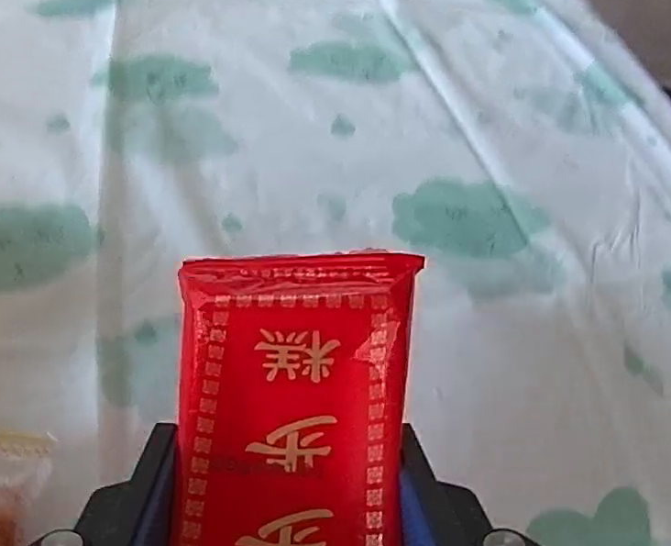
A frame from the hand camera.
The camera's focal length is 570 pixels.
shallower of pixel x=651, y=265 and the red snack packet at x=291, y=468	the red snack packet at x=291, y=468
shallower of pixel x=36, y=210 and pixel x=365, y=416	pixel x=365, y=416
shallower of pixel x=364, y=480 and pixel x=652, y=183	pixel x=364, y=480
